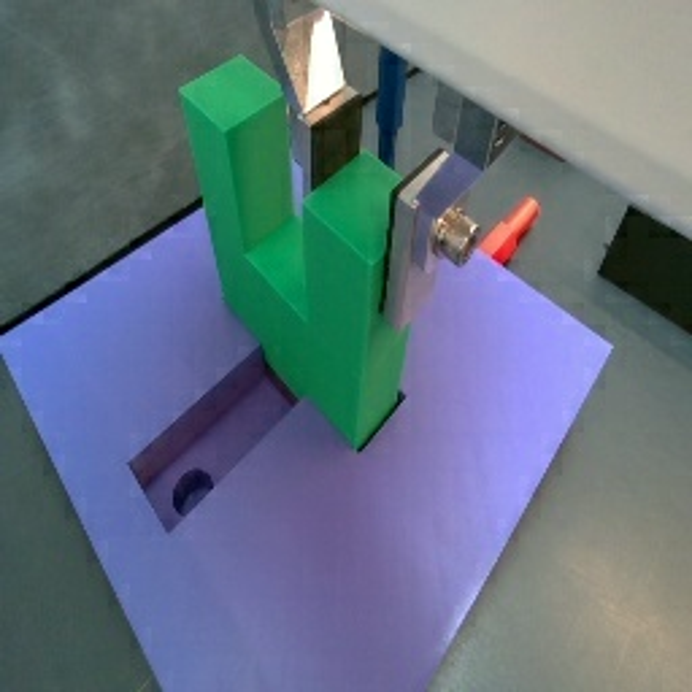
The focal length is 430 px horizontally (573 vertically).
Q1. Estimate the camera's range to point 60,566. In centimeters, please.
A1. 21.2 cm

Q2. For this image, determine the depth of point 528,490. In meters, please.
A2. 0.180 m

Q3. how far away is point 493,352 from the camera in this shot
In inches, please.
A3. 8.6 in

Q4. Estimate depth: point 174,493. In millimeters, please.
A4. 201 mm

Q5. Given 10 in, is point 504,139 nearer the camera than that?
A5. Yes

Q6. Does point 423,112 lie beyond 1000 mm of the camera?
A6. No

